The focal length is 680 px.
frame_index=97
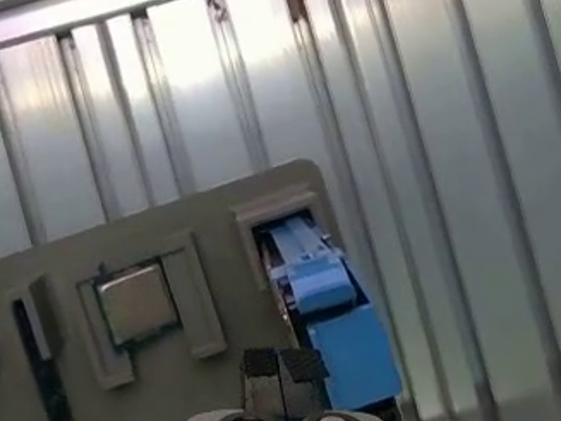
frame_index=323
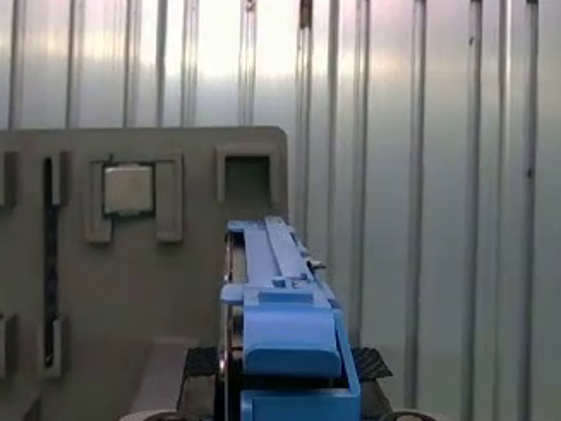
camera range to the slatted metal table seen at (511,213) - 19 inches
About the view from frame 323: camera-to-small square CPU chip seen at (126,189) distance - 18 inches
